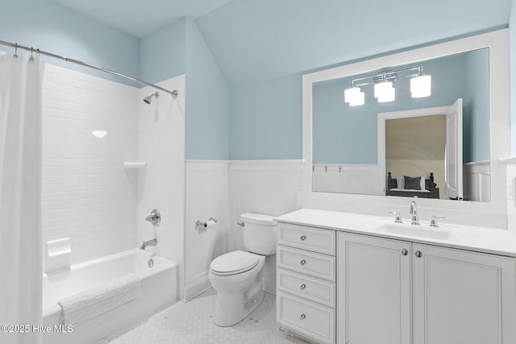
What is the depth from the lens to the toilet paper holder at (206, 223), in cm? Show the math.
Opposite edges: (195, 225), (217, 220)
Actual size across the line of sight ≈ 22.3 cm
Apparent size = √((217 - 195)² + (225 - 220)²) = 23 px
Focal length ≈ 240 px
Distance from the camera = focal length × actual size / apparent size = 240 × 22.3 / 23 = 232.7 cm
